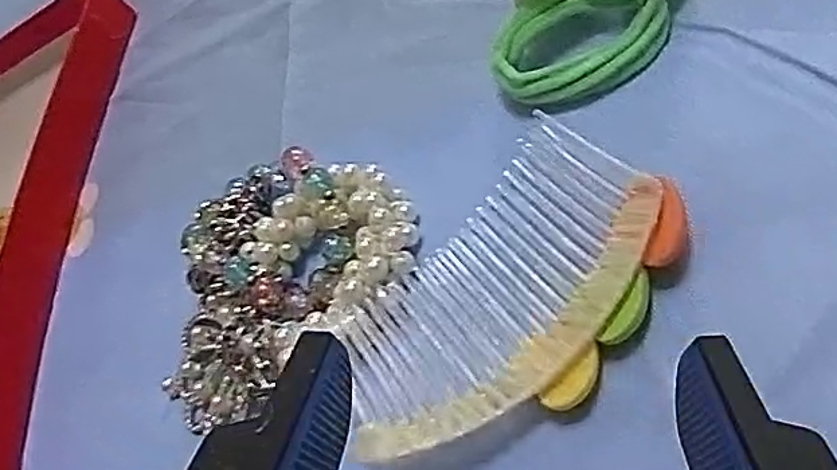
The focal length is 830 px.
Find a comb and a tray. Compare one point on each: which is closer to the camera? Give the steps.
Comb: pixel (500, 332), depth ≈ 18.0 cm
Tray: pixel (82, 143), depth ≈ 30.7 cm
Depths: 18.0 < 30.7
Closer to the camera: comb
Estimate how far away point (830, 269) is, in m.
0.152
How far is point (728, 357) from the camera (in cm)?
11.0
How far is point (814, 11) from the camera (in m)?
0.185
